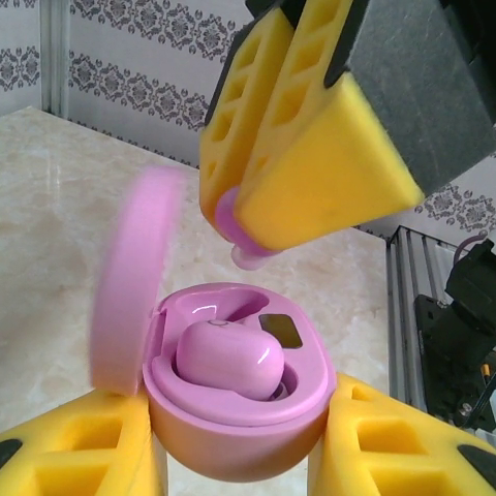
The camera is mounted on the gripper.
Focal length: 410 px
What would a ruler say the pink earbud located at (222, 355) is, lengthwise? [centimetres]
Answer: 2.2 cm.
What gripper opening do I need for the pink earbud located at (222, 355)? [centimetres]
Answer: 1.3 cm.
Depth estimate for the pink earbud located at (222, 355), please. [centimetres]
Answer: 8.0 cm.
distance the pink earbud located at (222, 355) and the lid located at (125, 297)
[centimetres]
Answer: 2.4 cm.
